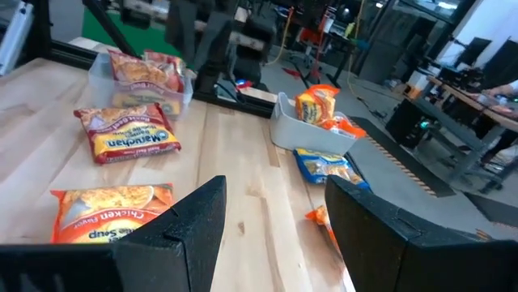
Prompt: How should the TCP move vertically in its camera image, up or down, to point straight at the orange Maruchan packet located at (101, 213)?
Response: down

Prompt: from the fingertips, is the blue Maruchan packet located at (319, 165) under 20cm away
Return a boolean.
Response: false

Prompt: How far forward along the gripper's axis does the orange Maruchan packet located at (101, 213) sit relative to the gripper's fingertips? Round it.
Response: approximately 15cm

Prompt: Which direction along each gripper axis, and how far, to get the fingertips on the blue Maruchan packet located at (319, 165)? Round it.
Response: 11cm right; 17cm down; 39cm forward

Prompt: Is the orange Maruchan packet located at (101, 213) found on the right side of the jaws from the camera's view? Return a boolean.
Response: false

